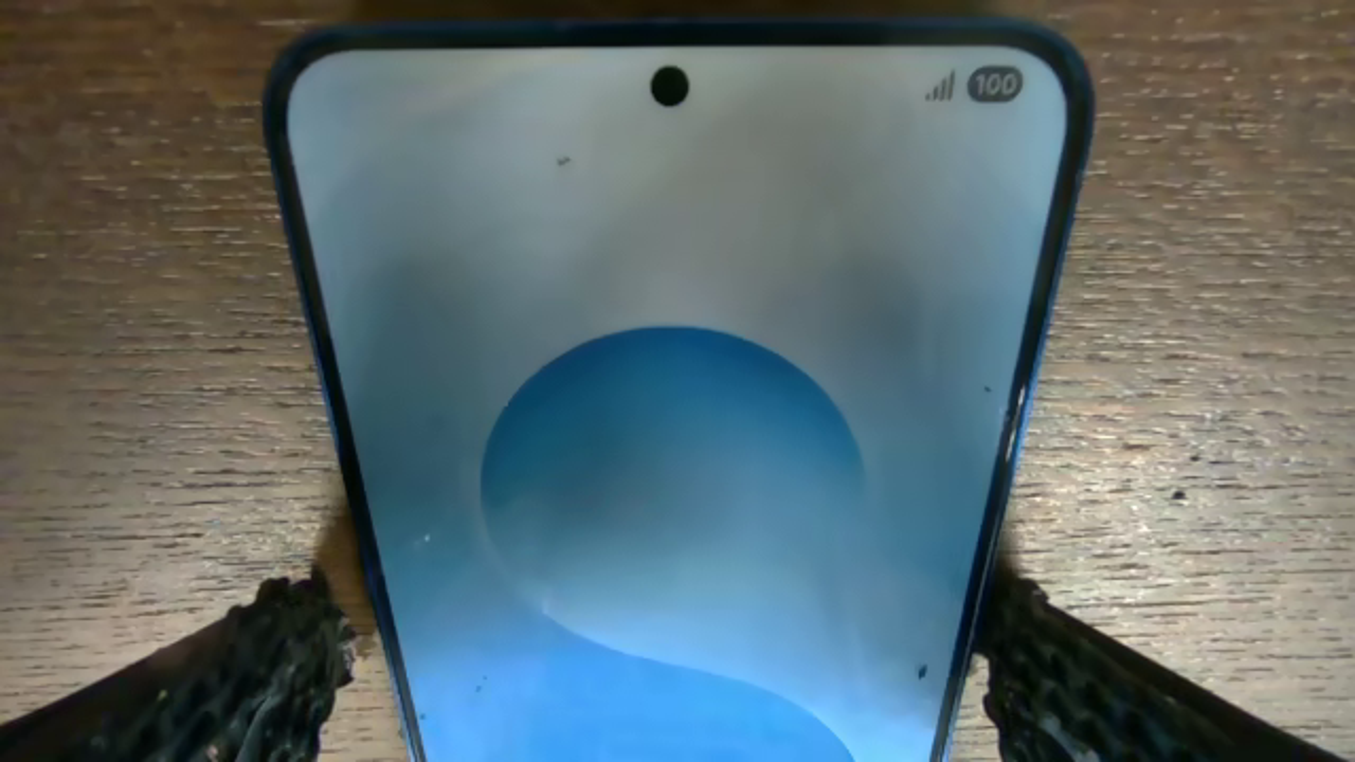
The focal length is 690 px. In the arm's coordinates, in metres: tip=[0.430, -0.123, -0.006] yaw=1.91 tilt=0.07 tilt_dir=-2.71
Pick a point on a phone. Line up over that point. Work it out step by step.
Phone: at (674, 240)
Where the gripper would land: (672, 626)
Gap right in the picture: about 0.000 m
Gap up in the picture: about 0.055 m
Picture right, in the arm's axes = (cos(yaw), sin(yaw)) = (cos(1.91), sin(1.91)) = (-0.333, 0.943)
Picture up, in the arm's axes = (-sin(yaw), cos(yaw)) = (-0.943, -0.333)
Move = gap right * picture right + gap up * picture up = 0.000 * (-0.333, 0.943) + 0.055 * (-0.943, -0.333) = (-0.052, -0.018) m
Target = tip + move = (0.430, -0.123) + (-0.052, -0.018) = (0.378, -0.141) m
Distance to move = sqrt((-0.052)^2 + (-0.018)^2) = 0.055 m
Lined up before the move (within 0.02 m)? 0.055 >= 0.02, so no
